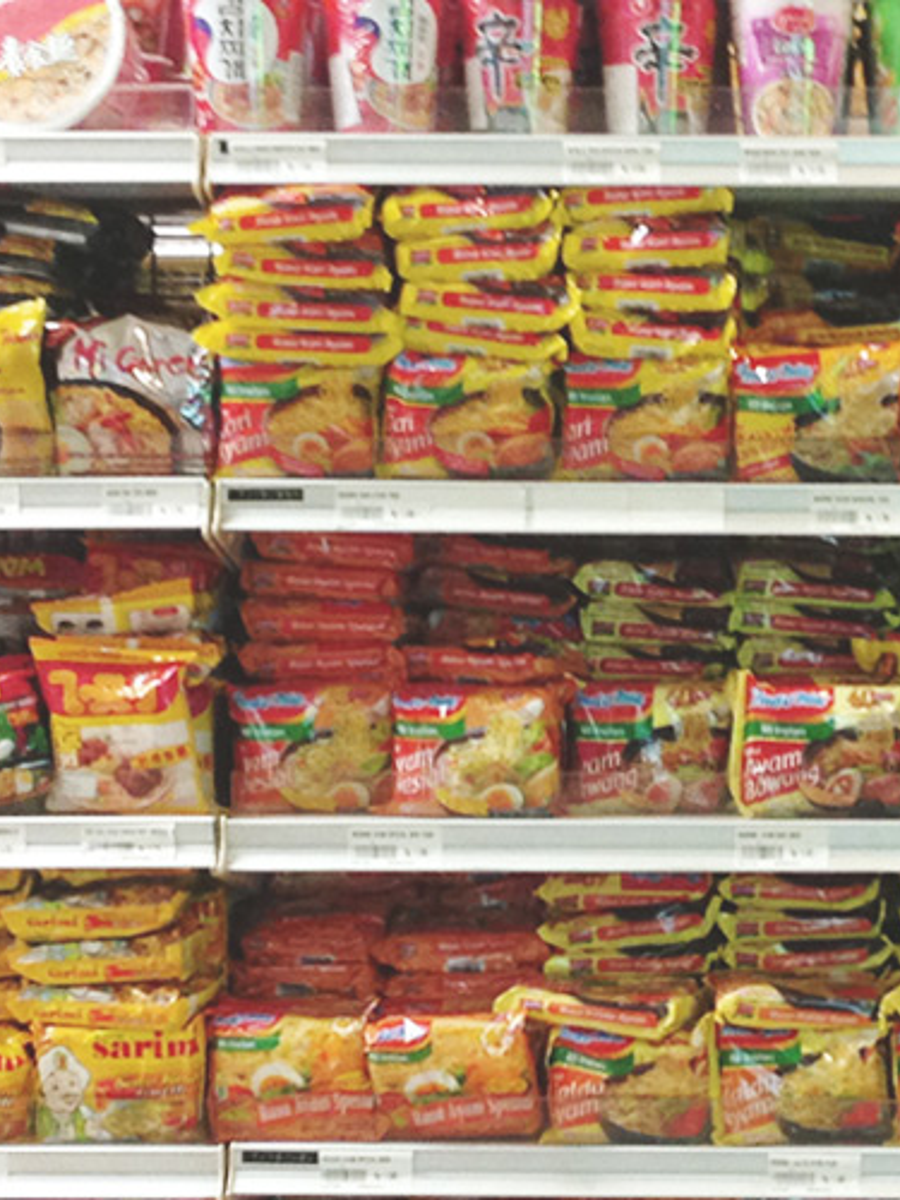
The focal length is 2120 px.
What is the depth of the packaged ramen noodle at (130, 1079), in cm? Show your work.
Edge pixels: (33, 1077), (207, 1077)
True size ≈ 17.9 cm
Apparent size = 207 - 33 = 174 px
Distance = focal length · true size / apparent size = 2120 · 17.9 / 174 = 218.1 cm
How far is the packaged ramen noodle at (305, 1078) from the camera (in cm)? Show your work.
Edge pixels: (208, 1074), (370, 1074)
True size ≈ 16.7 cm
Apparent size = 370 - 208 = 162 px
Distance = focal length · true size / apparent size = 2120 · 16.7 / 162 = 218.5 cm
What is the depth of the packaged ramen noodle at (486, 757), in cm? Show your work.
Edge pixels: (391, 749), (562, 749)
True size ≈ 17.3 cm
Apparent size = 562 - 391 = 171 px
Distance = focal length · true size / apparent size = 2120 · 17.3 / 171 = 214.5 cm
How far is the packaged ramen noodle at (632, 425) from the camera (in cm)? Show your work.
Edge pixels: (560, 417), (732, 417)
True size ≈ 16.8 cm
Apparent size = 732 - 560 = 172 px
Distance = focal length · true size / apparent size = 2120 · 16.8 / 172 = 207.1 cm
